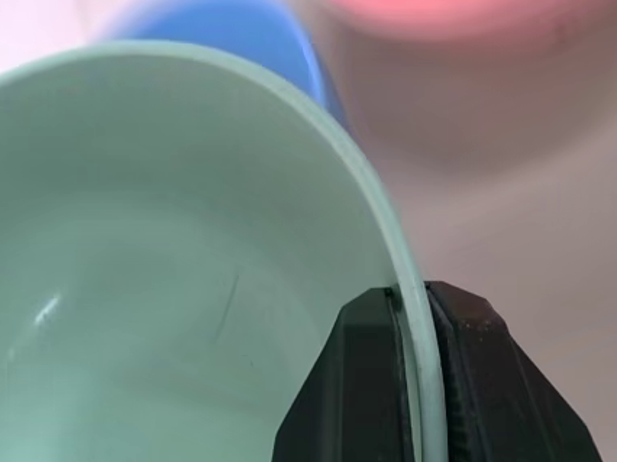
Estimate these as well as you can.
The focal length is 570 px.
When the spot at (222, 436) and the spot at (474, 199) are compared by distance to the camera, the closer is the spot at (222, 436).
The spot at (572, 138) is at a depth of 0.182 m.
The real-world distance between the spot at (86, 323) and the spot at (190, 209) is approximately 0.041 m.
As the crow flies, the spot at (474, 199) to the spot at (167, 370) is 0.120 m.
